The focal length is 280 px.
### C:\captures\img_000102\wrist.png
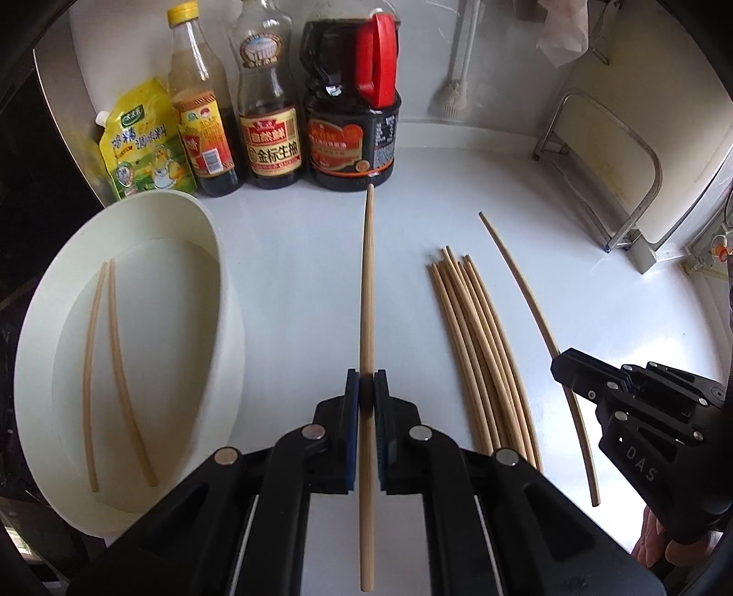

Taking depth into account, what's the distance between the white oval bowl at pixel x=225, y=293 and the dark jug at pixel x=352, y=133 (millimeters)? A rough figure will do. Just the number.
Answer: 192
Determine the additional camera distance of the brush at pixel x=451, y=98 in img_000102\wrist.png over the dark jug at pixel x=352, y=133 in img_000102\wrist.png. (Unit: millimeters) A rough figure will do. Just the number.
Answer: 54
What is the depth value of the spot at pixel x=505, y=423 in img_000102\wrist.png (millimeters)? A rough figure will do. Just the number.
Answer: 183
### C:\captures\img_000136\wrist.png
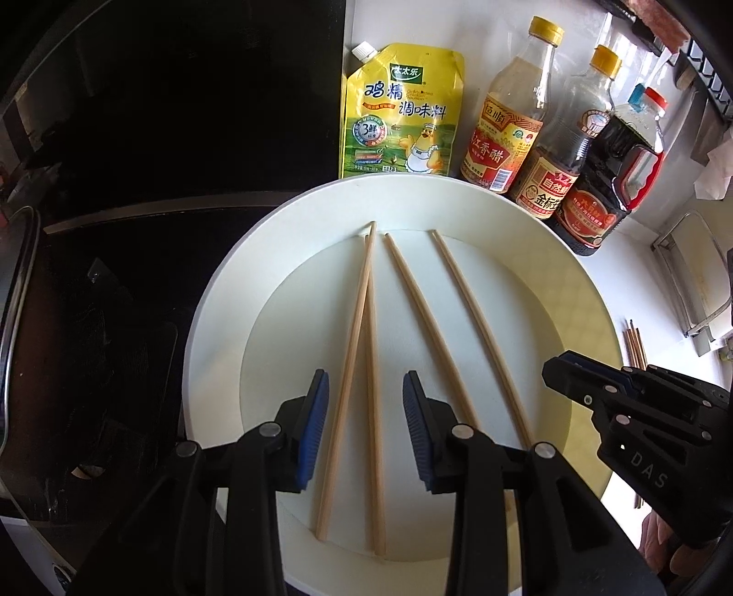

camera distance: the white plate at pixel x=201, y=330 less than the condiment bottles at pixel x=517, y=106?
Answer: yes
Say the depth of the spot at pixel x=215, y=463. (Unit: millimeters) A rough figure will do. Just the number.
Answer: 67
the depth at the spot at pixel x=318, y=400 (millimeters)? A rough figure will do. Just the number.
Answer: 100
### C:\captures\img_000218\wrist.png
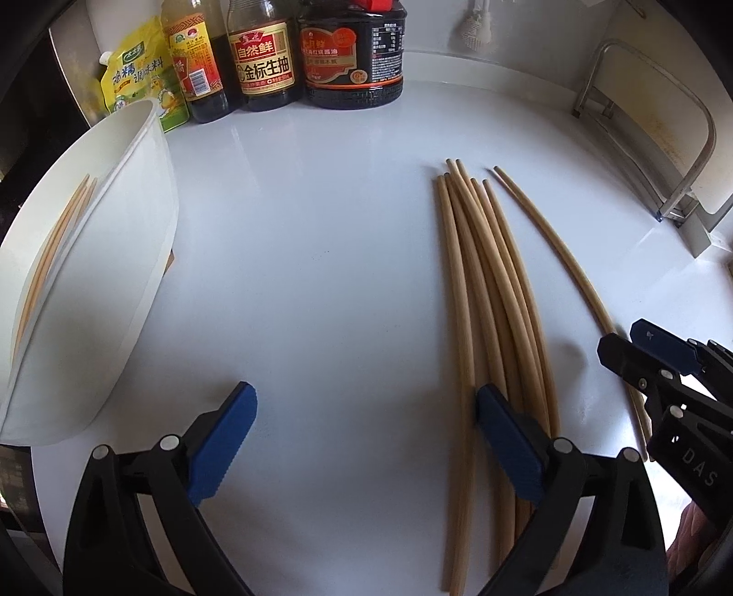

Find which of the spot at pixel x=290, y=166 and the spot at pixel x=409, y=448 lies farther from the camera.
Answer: spot at pixel x=290, y=166
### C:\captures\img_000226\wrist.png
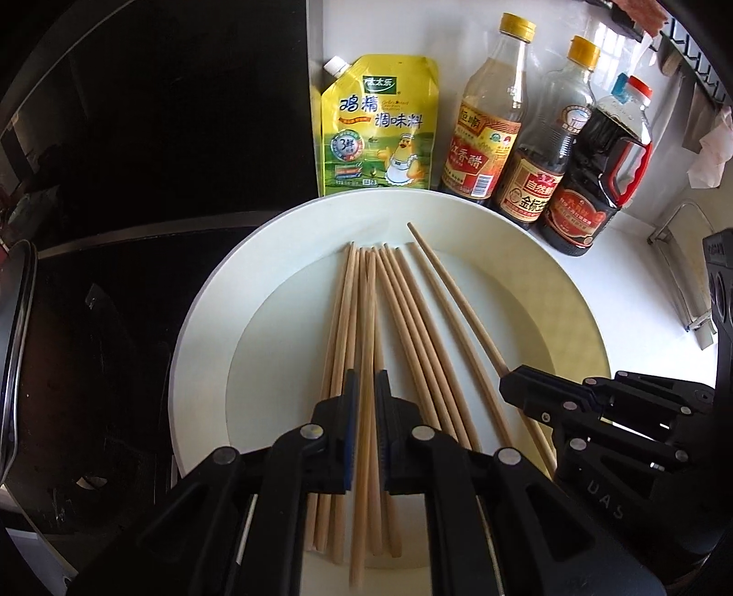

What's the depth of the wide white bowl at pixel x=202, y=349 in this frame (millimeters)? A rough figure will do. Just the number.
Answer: 154
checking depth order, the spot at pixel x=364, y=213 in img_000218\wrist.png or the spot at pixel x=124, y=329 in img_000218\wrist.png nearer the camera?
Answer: spot at pixel x=124, y=329 in img_000218\wrist.png
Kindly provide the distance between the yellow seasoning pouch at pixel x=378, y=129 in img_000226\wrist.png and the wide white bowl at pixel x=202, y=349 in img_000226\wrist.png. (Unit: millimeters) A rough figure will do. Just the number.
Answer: 268
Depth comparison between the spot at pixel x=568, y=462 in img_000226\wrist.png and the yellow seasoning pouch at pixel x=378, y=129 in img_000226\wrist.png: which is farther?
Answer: yellow seasoning pouch at pixel x=378, y=129 in img_000226\wrist.png
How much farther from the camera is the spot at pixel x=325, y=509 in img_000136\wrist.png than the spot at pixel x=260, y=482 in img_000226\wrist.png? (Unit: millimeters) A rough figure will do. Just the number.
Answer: 71
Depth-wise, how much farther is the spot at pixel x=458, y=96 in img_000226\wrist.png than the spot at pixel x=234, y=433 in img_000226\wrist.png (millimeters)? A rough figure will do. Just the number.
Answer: 67
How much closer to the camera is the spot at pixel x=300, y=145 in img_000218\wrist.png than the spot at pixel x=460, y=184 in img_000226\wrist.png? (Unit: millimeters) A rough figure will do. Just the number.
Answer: 79
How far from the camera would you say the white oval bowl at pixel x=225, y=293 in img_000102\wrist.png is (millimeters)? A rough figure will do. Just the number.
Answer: 139
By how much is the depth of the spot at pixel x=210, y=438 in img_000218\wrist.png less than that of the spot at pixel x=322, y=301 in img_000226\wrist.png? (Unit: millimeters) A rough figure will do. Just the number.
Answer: 147
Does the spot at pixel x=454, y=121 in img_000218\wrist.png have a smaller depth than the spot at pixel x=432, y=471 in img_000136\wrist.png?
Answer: no
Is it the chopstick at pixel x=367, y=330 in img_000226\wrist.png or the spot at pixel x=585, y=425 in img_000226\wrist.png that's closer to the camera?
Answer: spot at pixel x=585, y=425 in img_000226\wrist.png
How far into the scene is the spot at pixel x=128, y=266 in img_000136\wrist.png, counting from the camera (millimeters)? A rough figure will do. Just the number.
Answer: 230
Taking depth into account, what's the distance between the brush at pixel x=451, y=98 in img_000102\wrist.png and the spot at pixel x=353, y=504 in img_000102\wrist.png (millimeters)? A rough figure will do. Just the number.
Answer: 447
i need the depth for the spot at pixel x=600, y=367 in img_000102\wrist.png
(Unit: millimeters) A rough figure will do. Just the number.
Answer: 115
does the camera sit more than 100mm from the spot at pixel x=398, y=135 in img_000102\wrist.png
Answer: yes
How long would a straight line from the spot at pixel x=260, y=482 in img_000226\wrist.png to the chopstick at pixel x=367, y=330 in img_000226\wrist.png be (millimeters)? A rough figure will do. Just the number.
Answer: 142
